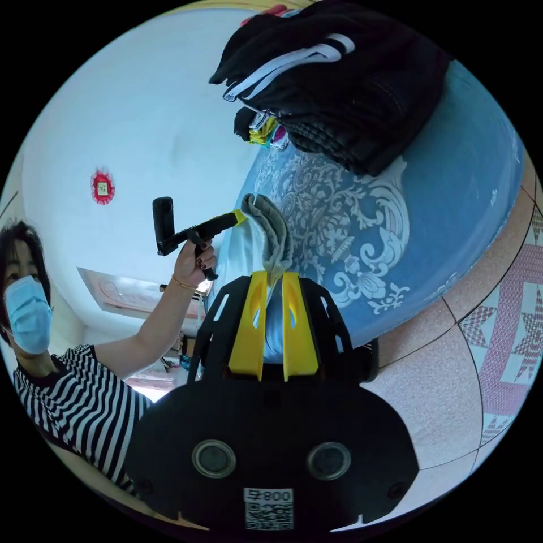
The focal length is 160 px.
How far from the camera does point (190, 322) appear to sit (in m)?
2.23

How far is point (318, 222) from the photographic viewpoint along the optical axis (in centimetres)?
23.0

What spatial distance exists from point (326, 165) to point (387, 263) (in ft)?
0.67

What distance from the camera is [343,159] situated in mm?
150

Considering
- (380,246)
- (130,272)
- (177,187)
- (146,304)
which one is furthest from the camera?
(146,304)

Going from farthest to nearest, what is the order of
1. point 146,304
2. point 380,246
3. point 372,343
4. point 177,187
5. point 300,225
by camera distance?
1. point 146,304
2. point 177,187
3. point 372,343
4. point 300,225
5. point 380,246

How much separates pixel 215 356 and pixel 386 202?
19.3 centimetres

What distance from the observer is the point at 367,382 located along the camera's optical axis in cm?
47.2

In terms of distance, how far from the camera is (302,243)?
0.26 m

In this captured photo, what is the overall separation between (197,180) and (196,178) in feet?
0.05

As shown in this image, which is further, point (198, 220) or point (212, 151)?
point (198, 220)

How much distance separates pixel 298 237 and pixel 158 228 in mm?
278

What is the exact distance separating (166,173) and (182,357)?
8.398ft

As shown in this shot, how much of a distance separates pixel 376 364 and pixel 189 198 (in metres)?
1.32

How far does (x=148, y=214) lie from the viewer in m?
0.86

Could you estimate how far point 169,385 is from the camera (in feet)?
6.95

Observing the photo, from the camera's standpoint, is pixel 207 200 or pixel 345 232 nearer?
pixel 345 232

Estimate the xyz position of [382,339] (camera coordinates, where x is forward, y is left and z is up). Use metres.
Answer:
(0.529, -0.445, -0.250)

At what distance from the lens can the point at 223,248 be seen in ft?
3.72

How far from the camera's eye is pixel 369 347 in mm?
512

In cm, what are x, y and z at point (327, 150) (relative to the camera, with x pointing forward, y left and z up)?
(17.1, -7.4, 17.5)

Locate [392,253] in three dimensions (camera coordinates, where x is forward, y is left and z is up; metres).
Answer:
(0.131, -0.118, 0.024)

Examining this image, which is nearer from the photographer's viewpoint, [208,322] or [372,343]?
[208,322]
